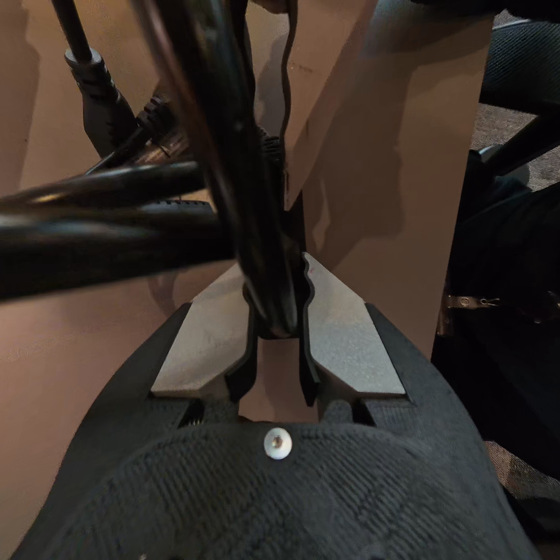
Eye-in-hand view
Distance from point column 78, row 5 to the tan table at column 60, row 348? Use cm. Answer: 26.5 centimetres.
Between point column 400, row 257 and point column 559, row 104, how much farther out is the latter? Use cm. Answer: 6.0 centimetres.
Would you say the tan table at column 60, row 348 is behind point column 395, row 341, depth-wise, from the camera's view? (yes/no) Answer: Yes.
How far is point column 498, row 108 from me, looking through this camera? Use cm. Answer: 91.1 centimetres.
